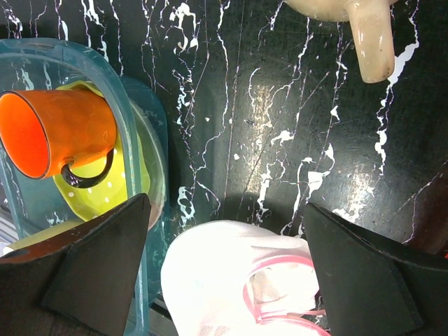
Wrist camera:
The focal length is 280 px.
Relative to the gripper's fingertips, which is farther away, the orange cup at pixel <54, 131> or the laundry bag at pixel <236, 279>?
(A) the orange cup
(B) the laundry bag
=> A
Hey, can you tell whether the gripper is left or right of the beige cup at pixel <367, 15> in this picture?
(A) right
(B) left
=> B
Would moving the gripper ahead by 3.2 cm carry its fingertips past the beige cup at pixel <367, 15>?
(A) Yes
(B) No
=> B
